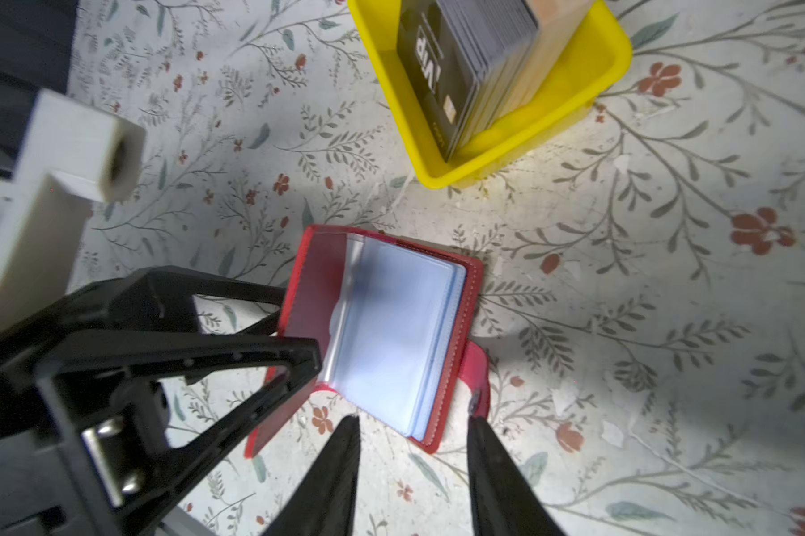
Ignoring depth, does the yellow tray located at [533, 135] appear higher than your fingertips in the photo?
Yes.
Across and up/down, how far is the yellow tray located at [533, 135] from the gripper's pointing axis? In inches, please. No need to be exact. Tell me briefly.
Move 2 inches to the right and 3 inches up.
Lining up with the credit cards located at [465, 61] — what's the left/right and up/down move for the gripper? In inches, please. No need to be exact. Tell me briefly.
Slide 1 inch to the right and 4 inches up.
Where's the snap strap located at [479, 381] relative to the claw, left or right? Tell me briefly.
I'd say right.
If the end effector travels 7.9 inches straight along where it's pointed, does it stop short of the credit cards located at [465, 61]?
no
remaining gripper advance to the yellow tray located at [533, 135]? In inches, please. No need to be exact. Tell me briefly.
About 3 inches along the axis.
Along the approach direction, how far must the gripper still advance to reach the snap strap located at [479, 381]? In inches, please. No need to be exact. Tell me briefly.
Approximately 2 inches.
